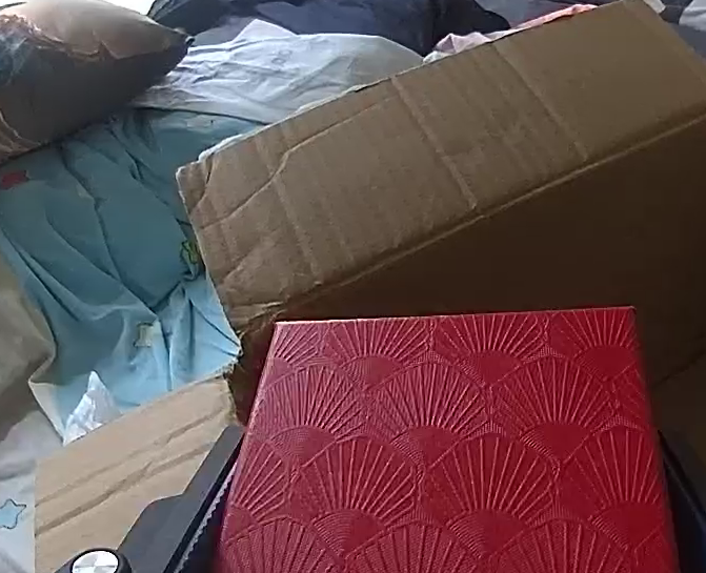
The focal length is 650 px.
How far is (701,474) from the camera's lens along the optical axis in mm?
88

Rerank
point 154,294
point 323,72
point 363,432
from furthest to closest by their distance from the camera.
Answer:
point 323,72 → point 154,294 → point 363,432

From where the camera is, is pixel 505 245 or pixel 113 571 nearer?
pixel 113 571

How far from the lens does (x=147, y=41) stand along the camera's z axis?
53.3 cm

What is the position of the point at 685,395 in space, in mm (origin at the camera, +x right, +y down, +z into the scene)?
(176, 60, 311)

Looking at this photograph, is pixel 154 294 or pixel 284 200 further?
pixel 154 294

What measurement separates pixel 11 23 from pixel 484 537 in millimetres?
618

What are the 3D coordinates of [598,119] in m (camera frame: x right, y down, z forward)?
(0.098, -0.068, 0.243)

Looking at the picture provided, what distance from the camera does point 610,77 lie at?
0.251 meters

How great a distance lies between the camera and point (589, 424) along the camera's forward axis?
89 millimetres

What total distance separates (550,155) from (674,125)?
58 millimetres

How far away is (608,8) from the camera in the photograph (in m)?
0.272

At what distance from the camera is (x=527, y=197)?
233 millimetres

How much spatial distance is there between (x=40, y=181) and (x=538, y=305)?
0.474 m

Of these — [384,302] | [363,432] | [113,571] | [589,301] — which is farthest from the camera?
[589,301]

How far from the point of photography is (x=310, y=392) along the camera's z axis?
0.345 ft

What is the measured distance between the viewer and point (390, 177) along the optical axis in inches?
9.55

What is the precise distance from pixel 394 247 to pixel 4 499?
37.5 centimetres

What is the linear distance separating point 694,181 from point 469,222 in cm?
11.0

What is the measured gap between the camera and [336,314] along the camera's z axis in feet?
0.767

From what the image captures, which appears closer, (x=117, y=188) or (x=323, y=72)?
(x=117, y=188)

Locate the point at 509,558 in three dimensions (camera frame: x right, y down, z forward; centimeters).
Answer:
(2.0, 3.6, 7.8)

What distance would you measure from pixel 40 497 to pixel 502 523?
0.561 feet
